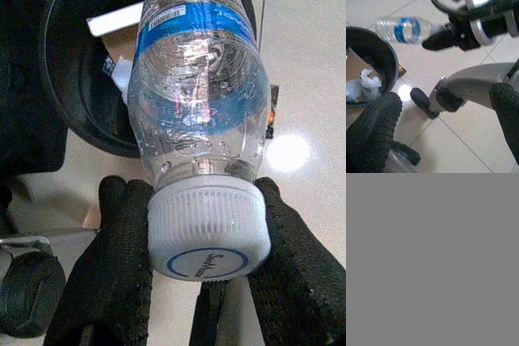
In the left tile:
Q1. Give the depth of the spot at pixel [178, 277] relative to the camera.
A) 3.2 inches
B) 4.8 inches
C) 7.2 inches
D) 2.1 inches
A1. A) 3.2 inches

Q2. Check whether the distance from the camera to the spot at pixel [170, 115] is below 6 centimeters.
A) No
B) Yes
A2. A) No

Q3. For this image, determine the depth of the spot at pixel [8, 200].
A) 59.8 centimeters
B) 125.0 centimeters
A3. A) 59.8 centimeters

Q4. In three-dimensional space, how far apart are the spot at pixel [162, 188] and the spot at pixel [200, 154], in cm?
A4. 1.6 centimeters

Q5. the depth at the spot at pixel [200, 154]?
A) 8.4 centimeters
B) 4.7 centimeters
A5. A) 8.4 centimeters

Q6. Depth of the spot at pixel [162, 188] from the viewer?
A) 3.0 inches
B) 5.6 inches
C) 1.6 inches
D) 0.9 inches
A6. A) 3.0 inches

